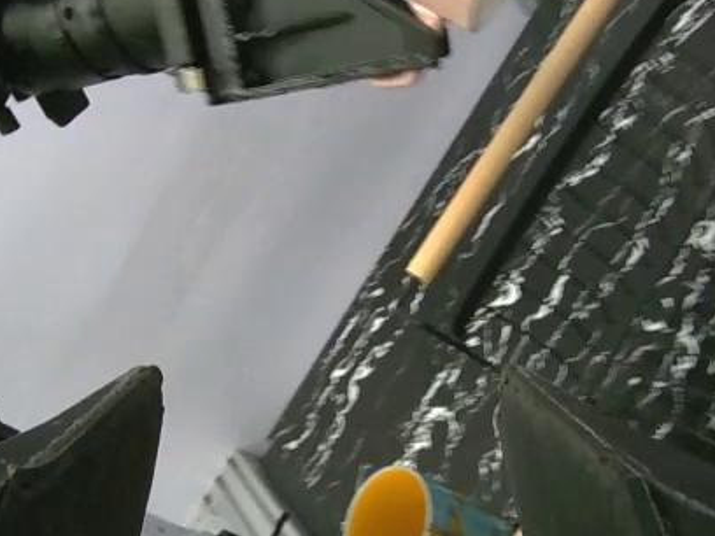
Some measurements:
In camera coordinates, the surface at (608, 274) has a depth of 609mm.
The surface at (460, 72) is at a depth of 931mm.
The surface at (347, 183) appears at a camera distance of 891mm.
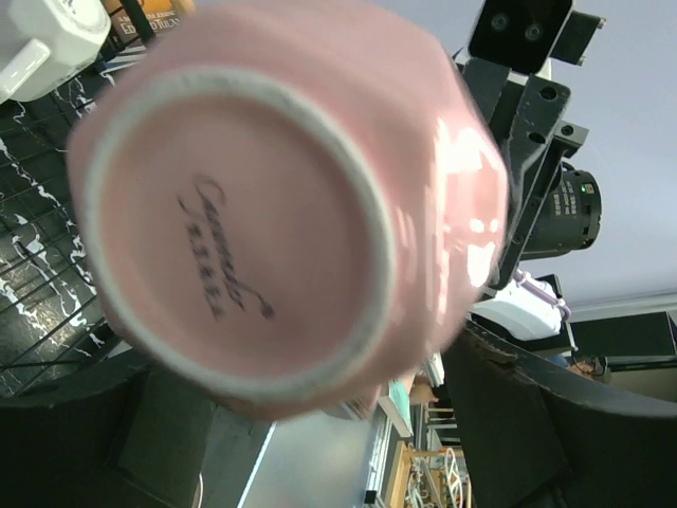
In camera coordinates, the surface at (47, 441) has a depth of 64mm.
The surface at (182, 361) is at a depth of 64mm.
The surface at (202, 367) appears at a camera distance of 63mm.
